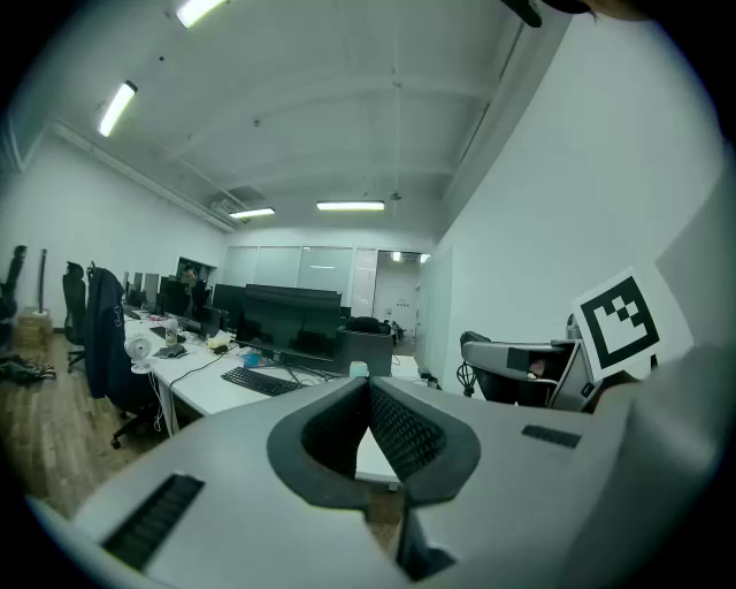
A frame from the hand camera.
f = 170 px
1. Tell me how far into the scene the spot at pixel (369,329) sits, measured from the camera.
2.094 m
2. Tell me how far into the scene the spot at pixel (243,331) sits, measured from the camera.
0.976 m
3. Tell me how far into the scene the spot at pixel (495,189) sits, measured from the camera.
1.484 m
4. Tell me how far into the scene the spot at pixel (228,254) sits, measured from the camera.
4.626 m
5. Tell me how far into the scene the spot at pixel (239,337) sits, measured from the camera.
0.969 m
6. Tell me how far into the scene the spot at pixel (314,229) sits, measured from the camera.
4.269 m
